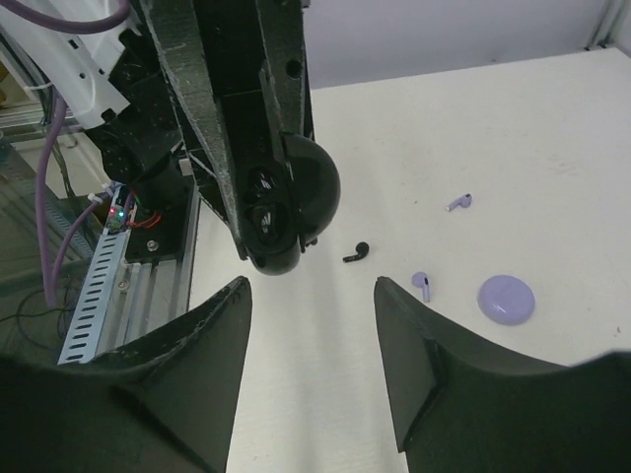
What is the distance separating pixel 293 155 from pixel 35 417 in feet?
0.367

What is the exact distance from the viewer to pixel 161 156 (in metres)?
0.429

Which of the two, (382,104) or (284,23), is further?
(382,104)

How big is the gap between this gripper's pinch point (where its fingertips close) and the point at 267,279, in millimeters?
279

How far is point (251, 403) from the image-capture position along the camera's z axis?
1.119ft

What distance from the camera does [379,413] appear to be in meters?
0.325

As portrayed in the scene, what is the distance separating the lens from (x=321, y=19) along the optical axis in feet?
2.113

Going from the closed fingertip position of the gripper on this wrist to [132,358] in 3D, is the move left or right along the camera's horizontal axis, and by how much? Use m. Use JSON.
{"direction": "left", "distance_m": 0.033}

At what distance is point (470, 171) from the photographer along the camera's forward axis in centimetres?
49.5

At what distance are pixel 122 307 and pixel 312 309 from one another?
0.211m

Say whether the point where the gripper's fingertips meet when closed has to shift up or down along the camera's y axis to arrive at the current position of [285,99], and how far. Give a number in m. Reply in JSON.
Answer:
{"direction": "up", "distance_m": 0.082}

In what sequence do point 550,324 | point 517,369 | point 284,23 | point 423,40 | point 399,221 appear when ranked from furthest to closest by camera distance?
1. point 423,40
2. point 399,221
3. point 550,324
4. point 284,23
5. point 517,369

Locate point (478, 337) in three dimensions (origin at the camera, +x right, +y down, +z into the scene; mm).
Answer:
(38, 23, 89)

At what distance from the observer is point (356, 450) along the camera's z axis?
1.015 ft

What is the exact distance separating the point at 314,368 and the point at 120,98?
322mm

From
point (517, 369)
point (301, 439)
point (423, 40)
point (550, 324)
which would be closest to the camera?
point (517, 369)

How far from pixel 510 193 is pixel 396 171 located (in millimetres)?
141

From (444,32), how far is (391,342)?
2.368 feet

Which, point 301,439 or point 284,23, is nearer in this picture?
point 284,23

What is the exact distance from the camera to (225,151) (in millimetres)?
167

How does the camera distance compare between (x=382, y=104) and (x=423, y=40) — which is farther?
(x=423, y=40)

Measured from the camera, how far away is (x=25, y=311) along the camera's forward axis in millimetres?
820

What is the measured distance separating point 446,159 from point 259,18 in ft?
1.300

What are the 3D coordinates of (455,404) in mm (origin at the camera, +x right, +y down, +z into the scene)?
(23, 28, 64)

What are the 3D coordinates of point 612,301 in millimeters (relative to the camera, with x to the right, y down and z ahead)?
(286, 60, 368)

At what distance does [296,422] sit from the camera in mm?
328

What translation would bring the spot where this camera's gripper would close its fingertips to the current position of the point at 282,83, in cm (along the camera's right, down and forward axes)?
(-1.4, -8.9, 2.7)
